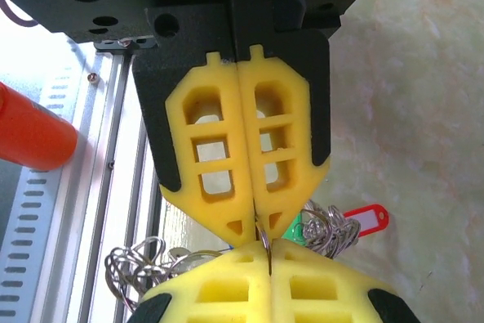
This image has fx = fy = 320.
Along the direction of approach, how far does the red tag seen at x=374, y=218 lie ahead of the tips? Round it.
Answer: 0.15 m
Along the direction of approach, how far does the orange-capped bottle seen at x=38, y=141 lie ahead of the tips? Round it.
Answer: 0.16 m
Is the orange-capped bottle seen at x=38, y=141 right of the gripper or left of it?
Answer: left
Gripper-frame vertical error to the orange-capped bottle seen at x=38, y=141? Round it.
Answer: 0.04 m down
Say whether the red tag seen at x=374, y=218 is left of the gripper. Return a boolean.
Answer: false
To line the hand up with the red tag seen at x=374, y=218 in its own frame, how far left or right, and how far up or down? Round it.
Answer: 0.09 m right, 0.11 m down
